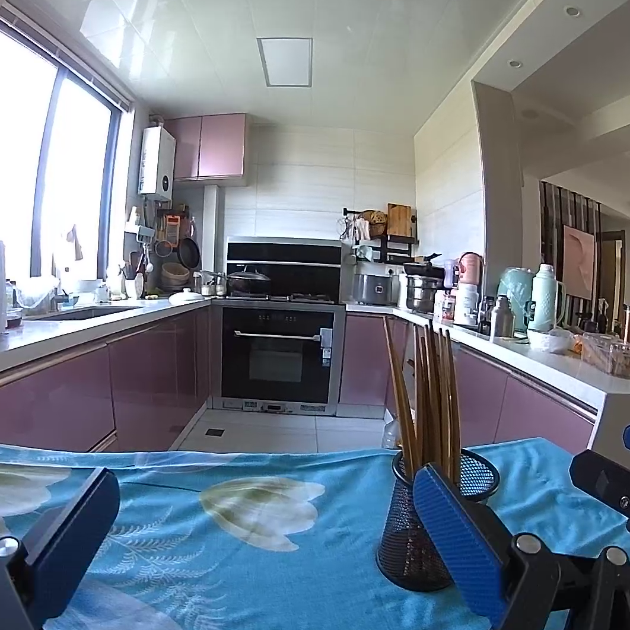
- To end up at the oven located at (279, 355), does the blue cloth located at (236, 615) have to move farther from the camera or closer to it?
- Farther.
- Is the oven located at (279, 355) narrow enough to grasp if the fingers open to 500mm?
- No.
- To reach the oven located at (279, 355), which vertical direction in the picture must the blue cloth located at (236, 615) travel?
- Up.
